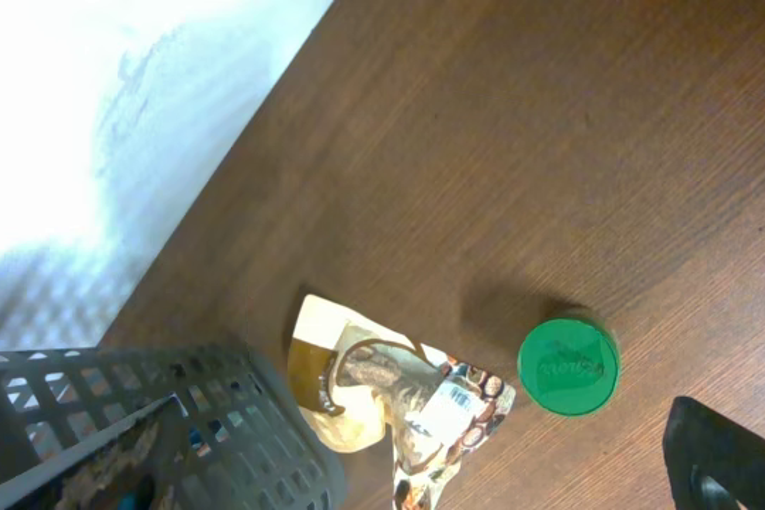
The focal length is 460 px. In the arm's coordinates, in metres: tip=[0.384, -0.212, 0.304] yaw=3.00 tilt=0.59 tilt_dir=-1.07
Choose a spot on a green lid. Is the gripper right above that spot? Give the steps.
Green lid: pixel (568, 361)
Where the gripper would land: (559, 316)
Offset right in the image ~ 0.005 m
Offset up in the image ~ -0.030 m
Image right, in the arm's axes = (cos(yaw), sin(yaw)) = (cos(3.00), sin(3.00)) = (-0.990, 0.141)
Image up, in the arm's axes = (-sin(yaw), cos(yaw)) = (-0.141, -0.990)
Move = offset right * image right + offset up * image up = 0.005 * (-0.990, 0.141) + (-0.030) * (-0.141, -0.990) = (-0.001, 0.030) m
Target = tip + move = (0.384, -0.212) + (-0.001, 0.030) = (0.383, -0.182) m
Distance to move = sqrt((-0.001)**2 + 0.030**2) = 0.030 m
Lined up (within 0.02 m)? 0.030 >= 0.02, so no
